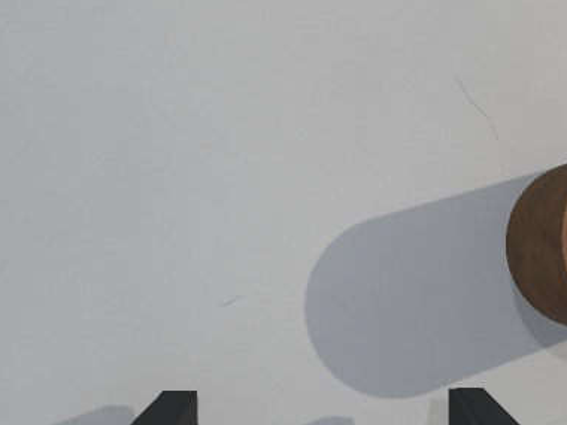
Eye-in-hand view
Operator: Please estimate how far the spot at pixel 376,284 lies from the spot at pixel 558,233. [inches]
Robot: About 1.7 in.
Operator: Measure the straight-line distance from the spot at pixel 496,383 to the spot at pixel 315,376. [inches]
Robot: About 1.6 in.
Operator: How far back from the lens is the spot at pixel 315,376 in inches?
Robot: About 6.4 in.
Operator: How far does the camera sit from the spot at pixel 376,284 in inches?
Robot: About 6.5 in.
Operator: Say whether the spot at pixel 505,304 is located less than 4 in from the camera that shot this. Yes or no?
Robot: No.
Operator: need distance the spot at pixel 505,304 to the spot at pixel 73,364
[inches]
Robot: About 3.8 in.
